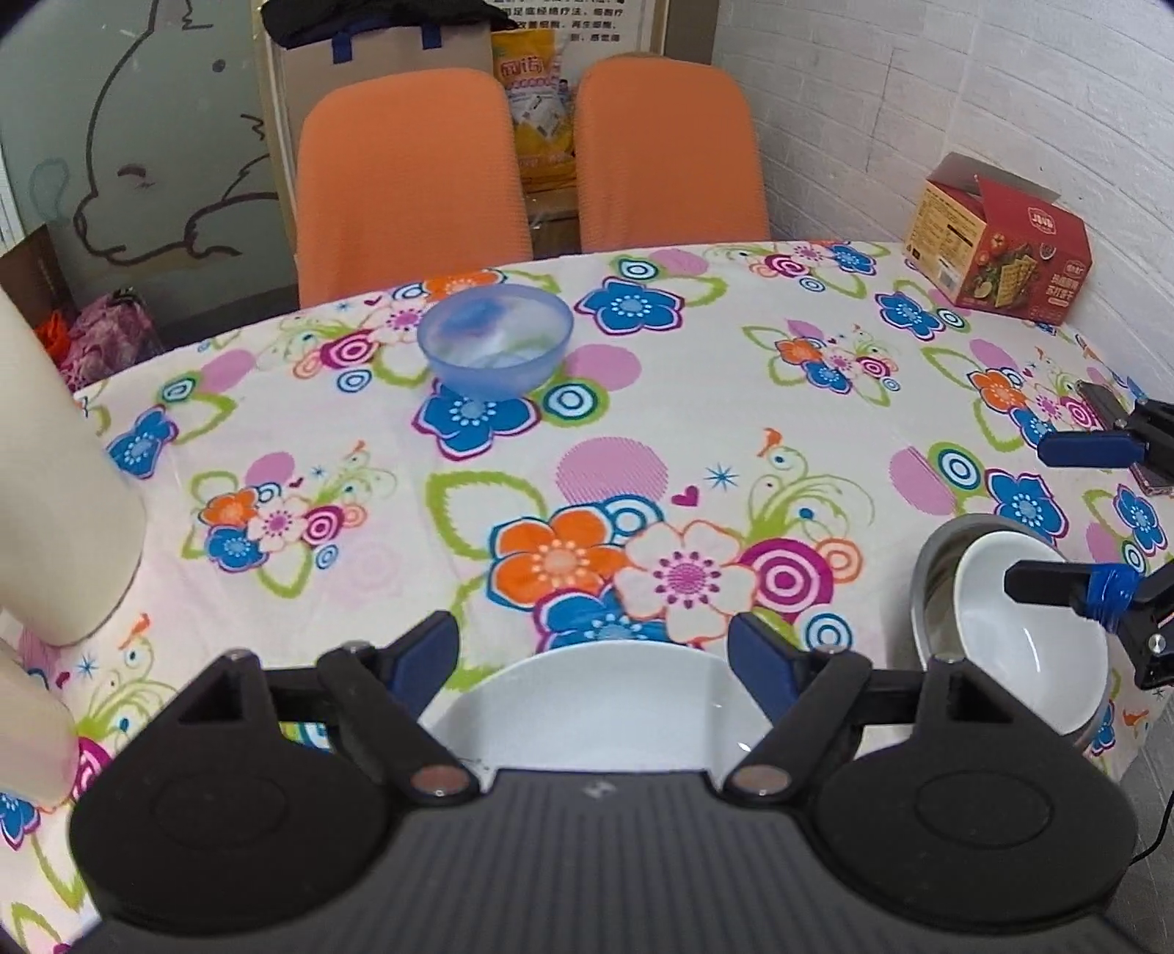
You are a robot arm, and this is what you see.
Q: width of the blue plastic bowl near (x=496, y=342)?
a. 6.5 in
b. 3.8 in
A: b
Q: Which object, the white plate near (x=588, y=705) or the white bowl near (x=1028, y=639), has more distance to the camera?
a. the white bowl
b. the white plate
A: a
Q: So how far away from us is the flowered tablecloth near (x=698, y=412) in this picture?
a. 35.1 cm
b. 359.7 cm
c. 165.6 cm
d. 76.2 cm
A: a
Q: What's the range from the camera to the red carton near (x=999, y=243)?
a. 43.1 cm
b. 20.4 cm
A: a
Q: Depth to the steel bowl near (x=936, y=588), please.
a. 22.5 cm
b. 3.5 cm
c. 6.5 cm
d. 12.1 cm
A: a
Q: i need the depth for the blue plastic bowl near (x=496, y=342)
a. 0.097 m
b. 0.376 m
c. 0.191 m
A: b
